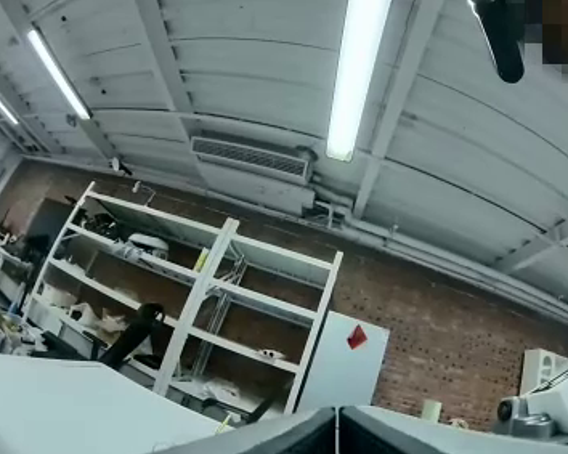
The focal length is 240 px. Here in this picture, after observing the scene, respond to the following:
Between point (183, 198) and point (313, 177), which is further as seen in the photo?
point (183, 198)

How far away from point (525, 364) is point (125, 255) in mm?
4626

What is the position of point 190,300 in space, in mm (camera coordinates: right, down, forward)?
(-773, 564, 1892)

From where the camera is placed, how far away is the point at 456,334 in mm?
2139

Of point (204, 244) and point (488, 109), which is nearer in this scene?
point (488, 109)

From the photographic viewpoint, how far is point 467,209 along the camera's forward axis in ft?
6.859

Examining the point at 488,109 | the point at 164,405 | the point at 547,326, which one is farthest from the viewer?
the point at 547,326

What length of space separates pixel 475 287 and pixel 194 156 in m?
3.758

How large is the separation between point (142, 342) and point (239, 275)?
1.199 metres

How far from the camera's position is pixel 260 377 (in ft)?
6.876

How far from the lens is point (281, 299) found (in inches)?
98.74

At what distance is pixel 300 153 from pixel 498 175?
168.8cm

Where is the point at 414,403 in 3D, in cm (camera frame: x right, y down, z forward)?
(131.9, 179.3, 182.6)

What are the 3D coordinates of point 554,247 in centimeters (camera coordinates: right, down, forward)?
(261.2, 2.3, 152.7)

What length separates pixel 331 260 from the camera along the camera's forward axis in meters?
2.717

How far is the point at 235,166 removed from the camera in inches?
107.07

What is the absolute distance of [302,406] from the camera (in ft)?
4.813

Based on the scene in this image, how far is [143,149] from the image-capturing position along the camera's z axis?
3.624 m

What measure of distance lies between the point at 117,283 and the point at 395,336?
11.013 ft

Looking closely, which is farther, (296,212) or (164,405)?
(296,212)

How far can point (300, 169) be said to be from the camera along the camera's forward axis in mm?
2367

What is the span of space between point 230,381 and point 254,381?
244mm

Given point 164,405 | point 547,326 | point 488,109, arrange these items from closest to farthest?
point 164,405 < point 488,109 < point 547,326
